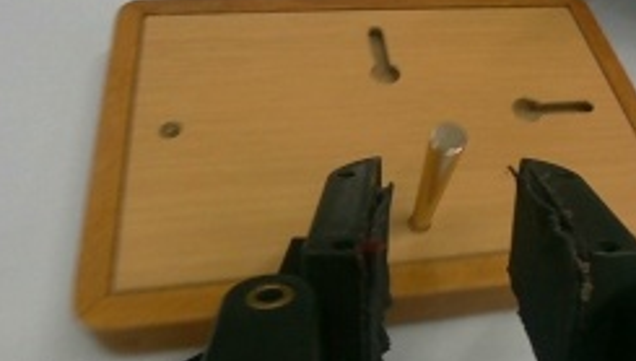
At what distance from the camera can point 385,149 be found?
0.168m

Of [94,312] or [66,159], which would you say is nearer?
[94,312]

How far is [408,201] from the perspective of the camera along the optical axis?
0.513 ft

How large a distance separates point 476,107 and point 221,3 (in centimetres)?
9.8

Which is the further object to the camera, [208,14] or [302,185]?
[208,14]

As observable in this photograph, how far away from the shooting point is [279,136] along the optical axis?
17.1cm

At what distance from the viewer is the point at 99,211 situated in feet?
0.511

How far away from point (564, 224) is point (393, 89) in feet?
0.354

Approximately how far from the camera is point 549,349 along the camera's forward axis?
0.270ft

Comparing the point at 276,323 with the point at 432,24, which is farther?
the point at 432,24

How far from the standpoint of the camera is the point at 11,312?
16.2 cm

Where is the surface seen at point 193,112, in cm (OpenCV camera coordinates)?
(-3.7, -2.0, 17.7)

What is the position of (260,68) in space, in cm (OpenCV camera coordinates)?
(-1.8, -3.6, 18.8)

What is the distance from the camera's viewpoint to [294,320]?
0.226 ft

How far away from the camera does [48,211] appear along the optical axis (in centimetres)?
18.1

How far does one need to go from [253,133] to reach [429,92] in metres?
0.058

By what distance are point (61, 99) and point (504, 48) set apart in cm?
15.6
